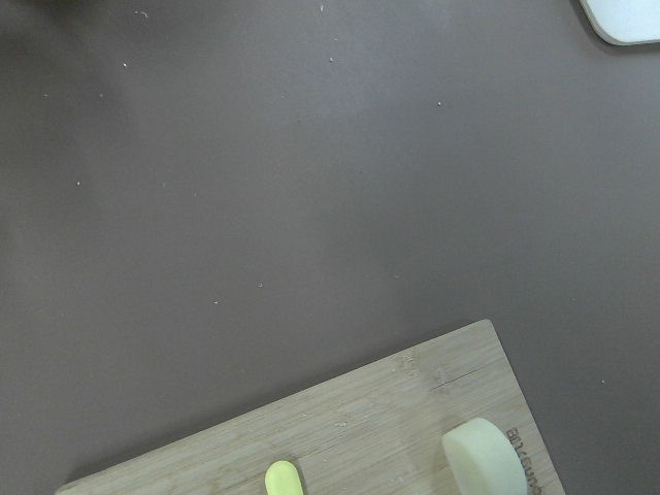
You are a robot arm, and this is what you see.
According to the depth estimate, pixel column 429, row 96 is 475 mm from the camera.
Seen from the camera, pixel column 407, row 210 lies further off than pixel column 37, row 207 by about 86 mm.
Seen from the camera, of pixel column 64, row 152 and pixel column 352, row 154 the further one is pixel column 352, row 154.
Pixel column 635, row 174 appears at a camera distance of 523 mm.
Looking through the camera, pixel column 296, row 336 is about 367 mm away.
